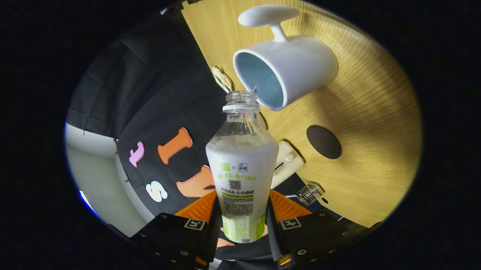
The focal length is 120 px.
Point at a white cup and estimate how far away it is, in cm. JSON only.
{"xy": [284, 66], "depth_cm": 7.3}
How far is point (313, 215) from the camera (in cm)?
6.3
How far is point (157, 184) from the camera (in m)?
0.71
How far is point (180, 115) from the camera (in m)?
0.75
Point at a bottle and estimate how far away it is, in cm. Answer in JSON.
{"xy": [242, 146], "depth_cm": 8.2}
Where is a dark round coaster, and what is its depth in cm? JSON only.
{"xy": [323, 140], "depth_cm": 23.7}
